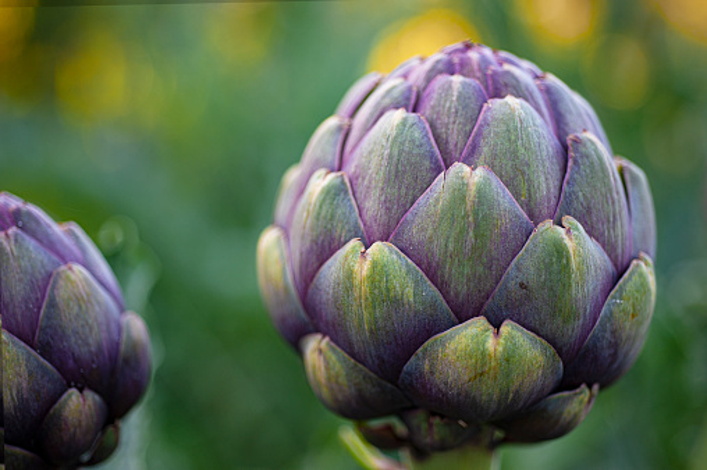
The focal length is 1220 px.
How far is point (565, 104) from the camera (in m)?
0.307
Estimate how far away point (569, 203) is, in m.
0.294
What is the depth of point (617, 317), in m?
0.295
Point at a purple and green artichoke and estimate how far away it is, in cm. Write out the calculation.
Position in the image: (461, 255)
Edges: (453, 447), (466, 43)
Size in pixels = √((466 - 453)² + (447 - 43)²) = 404 px
Actual size ≈ 9.8 cm
Depth = focal length · actual size / size in pixels = 1220 · 9.8 / 404 = 29.6 cm
